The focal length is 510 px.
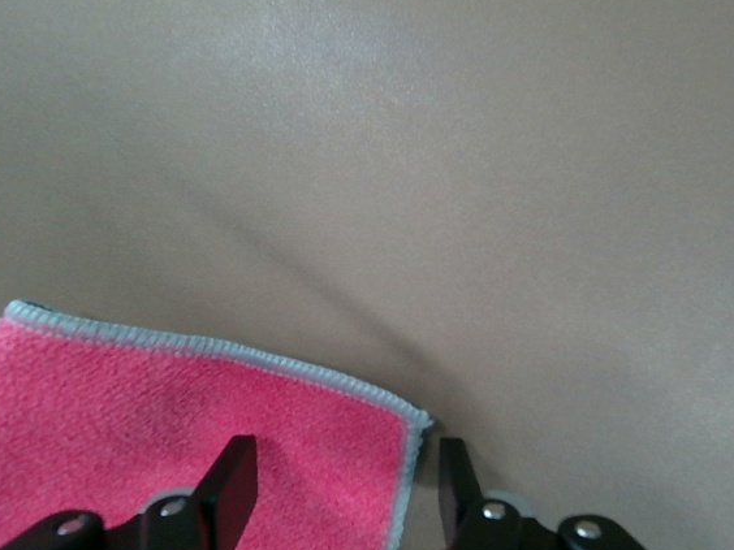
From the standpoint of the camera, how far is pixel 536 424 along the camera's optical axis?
0.507 feet

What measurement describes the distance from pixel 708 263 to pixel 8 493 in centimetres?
21.3

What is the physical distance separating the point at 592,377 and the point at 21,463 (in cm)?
16.8

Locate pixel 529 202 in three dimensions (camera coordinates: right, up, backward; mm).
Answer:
(50, 22, -152)

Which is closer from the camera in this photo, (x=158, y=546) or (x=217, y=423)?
(x=158, y=546)

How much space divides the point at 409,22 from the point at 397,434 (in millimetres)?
127

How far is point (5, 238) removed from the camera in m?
0.17

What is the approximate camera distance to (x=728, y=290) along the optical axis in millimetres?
146

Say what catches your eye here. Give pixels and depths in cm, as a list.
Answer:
- towel [188, 444]: 15.4 cm

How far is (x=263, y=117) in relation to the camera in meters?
0.16

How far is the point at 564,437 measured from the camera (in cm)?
15.4

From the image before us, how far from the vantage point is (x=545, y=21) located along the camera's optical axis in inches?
5.88

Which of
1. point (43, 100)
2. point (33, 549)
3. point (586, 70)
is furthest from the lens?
point (43, 100)

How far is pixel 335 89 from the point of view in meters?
0.16

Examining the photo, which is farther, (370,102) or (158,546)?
(370,102)

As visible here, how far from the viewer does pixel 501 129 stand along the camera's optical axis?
0.15m

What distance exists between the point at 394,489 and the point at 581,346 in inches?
2.87

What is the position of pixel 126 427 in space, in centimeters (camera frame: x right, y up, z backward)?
(-7.0, -4.4, -14.8)
